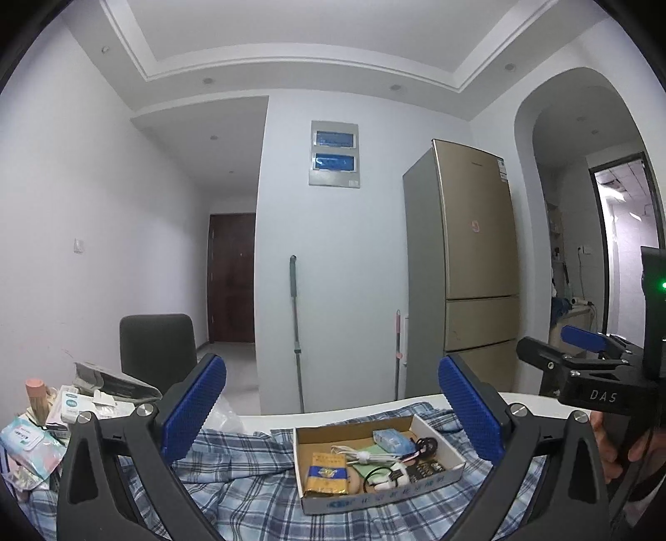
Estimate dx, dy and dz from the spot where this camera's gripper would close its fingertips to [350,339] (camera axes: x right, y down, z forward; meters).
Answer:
(0.110, 0.323, 1.409)

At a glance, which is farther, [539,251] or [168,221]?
[168,221]

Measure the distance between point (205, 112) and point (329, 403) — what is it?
2.41 metres

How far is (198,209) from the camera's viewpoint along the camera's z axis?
11.332 feet

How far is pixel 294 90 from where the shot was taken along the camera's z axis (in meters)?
1.52

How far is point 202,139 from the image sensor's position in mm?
2049

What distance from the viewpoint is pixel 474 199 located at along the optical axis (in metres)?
1.13

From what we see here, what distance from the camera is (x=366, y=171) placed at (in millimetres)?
1580

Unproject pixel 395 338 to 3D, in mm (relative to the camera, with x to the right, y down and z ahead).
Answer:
(400, 368, 1579)

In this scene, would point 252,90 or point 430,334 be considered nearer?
point 430,334

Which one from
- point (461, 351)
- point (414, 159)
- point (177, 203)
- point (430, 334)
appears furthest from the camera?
point (177, 203)

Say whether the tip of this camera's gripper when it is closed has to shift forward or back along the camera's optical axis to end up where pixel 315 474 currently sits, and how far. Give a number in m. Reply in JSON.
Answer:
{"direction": "forward", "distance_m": 0.147}

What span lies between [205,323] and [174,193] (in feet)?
7.12

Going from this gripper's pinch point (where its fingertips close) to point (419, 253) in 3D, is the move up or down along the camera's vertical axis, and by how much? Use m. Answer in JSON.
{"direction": "up", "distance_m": 0.195}

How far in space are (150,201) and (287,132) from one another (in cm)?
165.1

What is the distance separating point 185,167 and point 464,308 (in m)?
3.37

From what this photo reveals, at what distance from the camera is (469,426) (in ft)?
0.26

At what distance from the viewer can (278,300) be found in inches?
58.56

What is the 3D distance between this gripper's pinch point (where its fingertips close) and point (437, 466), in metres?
0.34

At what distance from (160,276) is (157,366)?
1979 millimetres

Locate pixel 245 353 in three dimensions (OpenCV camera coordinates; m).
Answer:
(-1.273, 1.057, 3.481)

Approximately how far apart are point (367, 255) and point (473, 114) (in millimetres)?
1632

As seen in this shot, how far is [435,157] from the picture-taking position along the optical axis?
3.691ft

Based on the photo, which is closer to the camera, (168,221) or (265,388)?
(265,388)

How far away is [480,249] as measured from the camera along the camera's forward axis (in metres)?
1.13

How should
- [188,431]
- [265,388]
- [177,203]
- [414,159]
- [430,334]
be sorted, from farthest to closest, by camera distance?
1. [177,203]
2. [414,159]
3. [265,388]
4. [430,334]
5. [188,431]

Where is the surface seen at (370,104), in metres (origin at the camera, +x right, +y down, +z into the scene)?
(0.289, -1.347, 1.599)
